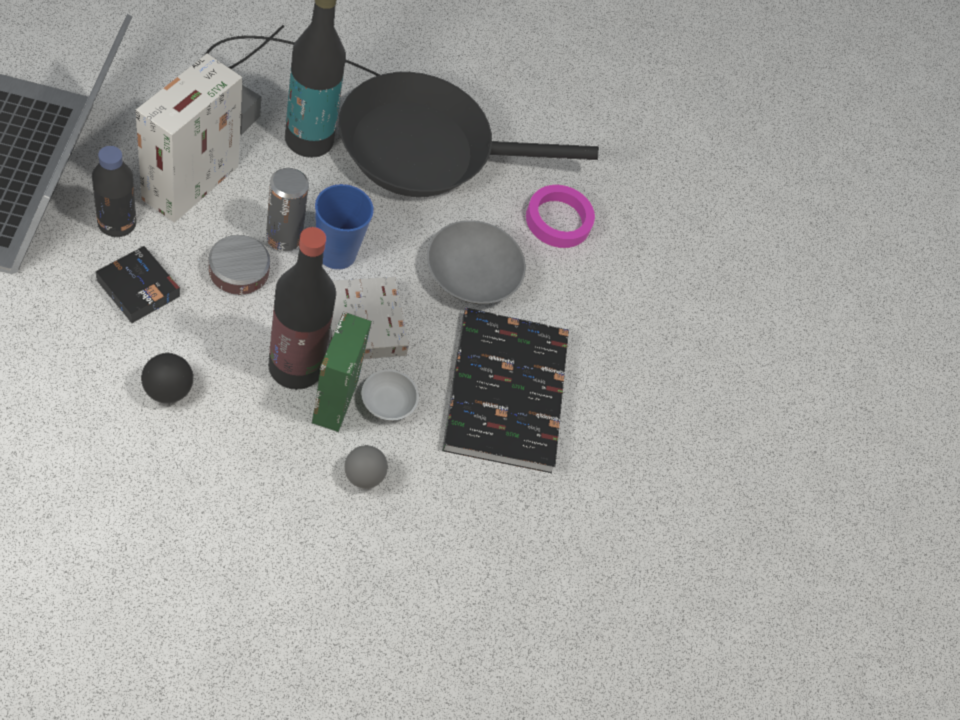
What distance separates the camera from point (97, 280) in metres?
1.660

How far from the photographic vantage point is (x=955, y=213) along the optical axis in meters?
2.061

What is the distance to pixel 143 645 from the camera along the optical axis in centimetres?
142.9

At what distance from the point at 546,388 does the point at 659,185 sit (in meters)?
0.463

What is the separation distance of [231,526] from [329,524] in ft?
0.406

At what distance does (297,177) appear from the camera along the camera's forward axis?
65.15 inches

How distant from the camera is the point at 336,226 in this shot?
1756 mm

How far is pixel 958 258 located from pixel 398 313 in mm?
970

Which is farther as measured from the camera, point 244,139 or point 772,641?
point 244,139

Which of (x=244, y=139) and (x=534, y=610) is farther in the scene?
(x=244, y=139)

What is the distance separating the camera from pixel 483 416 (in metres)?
1.653

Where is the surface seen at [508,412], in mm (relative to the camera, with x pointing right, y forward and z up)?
(39, 1664, -73)

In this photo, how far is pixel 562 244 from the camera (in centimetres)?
184.6

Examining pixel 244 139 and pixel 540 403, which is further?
pixel 244 139

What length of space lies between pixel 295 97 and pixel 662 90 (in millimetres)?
671

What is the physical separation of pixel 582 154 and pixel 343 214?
39.6 centimetres

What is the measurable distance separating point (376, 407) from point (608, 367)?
353 millimetres

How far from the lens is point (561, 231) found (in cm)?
184.0

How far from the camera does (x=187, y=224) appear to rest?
1741 mm

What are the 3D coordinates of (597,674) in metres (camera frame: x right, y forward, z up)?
(0.149, 1.522, -0.398)

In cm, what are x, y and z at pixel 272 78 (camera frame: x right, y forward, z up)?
(-33.0, 191.2, 44.7)

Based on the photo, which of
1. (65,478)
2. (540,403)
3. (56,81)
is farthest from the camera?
(56,81)

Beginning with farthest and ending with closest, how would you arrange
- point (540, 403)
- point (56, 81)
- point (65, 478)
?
point (56, 81)
point (540, 403)
point (65, 478)
